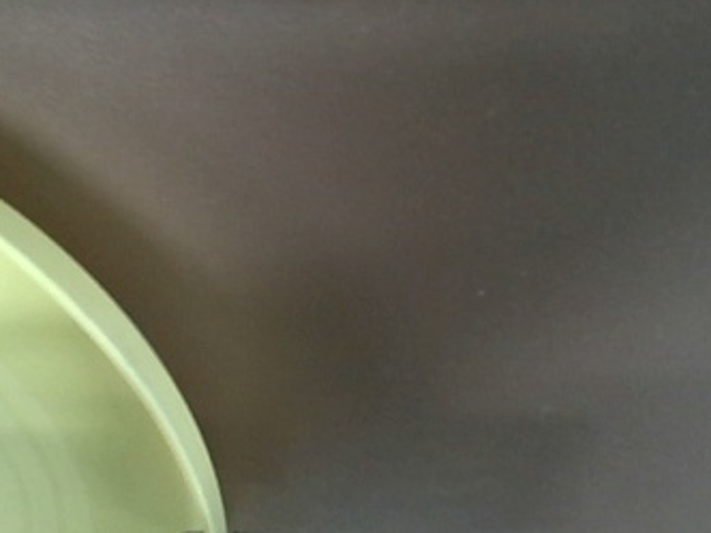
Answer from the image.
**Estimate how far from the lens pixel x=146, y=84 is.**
11.9 centimeters.

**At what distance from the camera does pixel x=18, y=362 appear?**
14.4 centimeters.

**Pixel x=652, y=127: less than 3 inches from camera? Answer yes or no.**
No.

